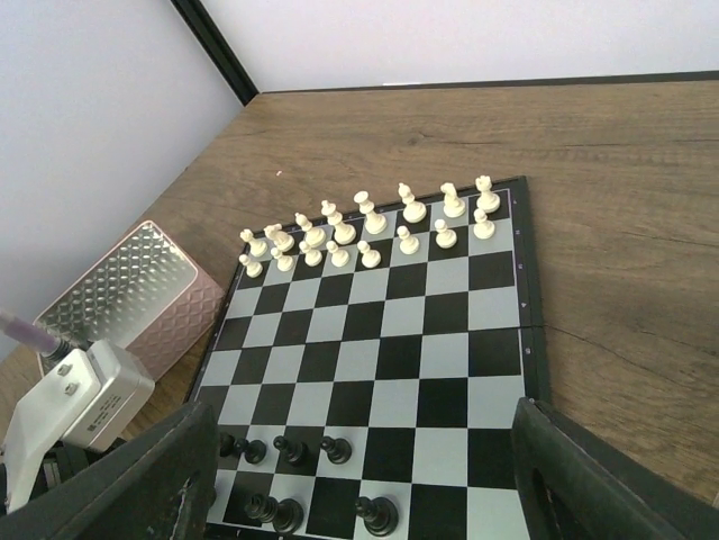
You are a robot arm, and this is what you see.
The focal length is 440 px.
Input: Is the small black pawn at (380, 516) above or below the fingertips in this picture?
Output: Below
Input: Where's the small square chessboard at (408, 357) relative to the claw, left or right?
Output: Right
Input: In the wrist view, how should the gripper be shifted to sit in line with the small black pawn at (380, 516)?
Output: 1.0 cm right; 14.9 cm down
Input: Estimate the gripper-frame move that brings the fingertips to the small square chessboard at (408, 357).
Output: 3.1 cm right; 10.8 cm down; 17.3 cm forward
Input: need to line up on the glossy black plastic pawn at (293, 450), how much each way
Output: 4.4 cm left; 15.3 cm down
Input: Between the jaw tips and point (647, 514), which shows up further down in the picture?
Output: Point (647, 514)
